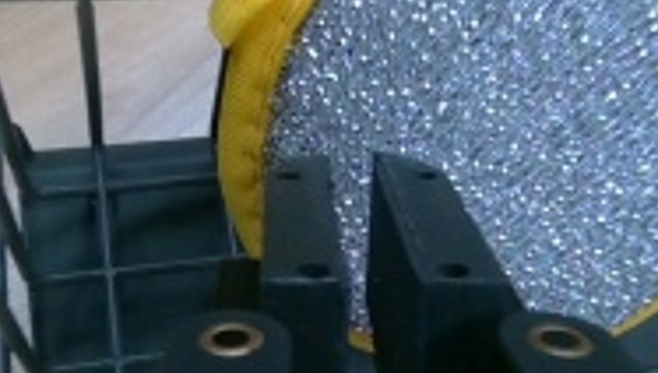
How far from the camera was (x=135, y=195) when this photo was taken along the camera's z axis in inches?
6.96

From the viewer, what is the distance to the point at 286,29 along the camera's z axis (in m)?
0.095

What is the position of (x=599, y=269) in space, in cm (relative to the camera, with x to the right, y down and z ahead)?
(4.7, 1.5, 13.8)

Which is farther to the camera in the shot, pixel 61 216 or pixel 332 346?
pixel 61 216

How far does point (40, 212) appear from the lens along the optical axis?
0.557ft

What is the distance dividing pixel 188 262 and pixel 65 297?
0.028 metres

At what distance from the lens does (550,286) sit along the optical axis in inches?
5.39

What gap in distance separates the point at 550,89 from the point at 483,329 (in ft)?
0.149

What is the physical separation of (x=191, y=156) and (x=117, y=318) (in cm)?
4.2

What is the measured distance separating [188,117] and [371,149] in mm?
134

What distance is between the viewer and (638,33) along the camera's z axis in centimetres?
10.7

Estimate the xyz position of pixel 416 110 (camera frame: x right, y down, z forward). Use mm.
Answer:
(12, -10, 107)

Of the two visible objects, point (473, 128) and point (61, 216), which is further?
point (61, 216)

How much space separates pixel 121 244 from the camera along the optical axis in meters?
0.172

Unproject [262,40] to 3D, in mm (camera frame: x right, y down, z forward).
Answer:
(-9, -18, 96)

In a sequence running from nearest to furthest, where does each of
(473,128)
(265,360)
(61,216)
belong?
(265,360) → (473,128) → (61,216)

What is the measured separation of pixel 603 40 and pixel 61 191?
0.394ft

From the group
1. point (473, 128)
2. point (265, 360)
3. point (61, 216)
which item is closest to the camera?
point (265, 360)

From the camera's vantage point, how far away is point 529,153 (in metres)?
0.118

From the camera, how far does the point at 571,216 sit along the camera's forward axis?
12.9 centimetres

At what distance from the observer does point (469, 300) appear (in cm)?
7.7

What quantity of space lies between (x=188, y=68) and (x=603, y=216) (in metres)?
0.148
